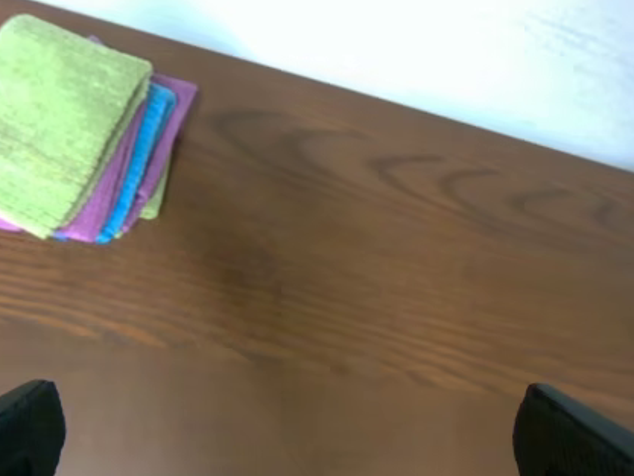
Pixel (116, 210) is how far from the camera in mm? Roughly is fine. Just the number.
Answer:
410
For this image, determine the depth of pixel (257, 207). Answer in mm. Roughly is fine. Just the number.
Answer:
526
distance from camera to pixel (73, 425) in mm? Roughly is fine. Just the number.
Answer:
392
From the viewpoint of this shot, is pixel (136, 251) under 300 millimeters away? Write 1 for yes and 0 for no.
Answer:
0
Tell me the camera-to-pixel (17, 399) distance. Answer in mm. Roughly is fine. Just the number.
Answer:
79
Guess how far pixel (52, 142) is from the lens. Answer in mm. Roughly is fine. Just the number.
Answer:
349
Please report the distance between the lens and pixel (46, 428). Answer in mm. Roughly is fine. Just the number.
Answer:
88
